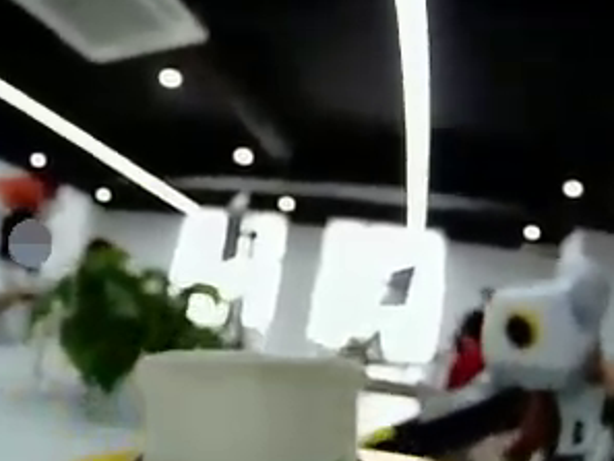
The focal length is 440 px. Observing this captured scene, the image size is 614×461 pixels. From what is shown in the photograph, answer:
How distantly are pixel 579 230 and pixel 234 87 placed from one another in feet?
14.135

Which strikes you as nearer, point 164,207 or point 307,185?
point 307,185

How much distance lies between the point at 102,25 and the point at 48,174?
423.6 centimetres

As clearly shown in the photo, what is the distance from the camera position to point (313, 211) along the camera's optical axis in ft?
20.031

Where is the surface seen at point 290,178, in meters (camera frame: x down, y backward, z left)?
(-0.619, -5.281, 0.190)

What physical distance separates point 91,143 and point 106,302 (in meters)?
4.326

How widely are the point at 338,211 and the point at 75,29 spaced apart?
432.8 cm

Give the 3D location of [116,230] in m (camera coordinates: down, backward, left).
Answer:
(-0.034, -6.601, 3.023)

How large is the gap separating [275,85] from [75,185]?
423.0 cm

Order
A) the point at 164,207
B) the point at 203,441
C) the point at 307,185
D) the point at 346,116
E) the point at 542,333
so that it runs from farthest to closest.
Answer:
the point at 164,207
the point at 307,185
the point at 346,116
the point at 542,333
the point at 203,441

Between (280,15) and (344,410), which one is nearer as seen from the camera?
(344,410)

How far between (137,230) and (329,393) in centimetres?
694.6

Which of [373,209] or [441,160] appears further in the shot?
[373,209]

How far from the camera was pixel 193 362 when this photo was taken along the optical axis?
0.083 m

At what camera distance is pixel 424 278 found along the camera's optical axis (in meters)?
5.473

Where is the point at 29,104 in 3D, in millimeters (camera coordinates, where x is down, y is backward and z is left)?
(-1262, -3434, 2537)

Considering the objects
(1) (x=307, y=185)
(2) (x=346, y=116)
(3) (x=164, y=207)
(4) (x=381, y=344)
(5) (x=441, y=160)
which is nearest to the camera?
(4) (x=381, y=344)

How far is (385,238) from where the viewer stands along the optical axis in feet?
18.894

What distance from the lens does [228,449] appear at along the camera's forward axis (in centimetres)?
7.8

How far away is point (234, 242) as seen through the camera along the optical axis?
2203mm

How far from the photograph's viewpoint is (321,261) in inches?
229.98

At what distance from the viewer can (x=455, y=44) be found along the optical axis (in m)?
2.595

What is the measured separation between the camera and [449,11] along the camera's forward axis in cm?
231.2
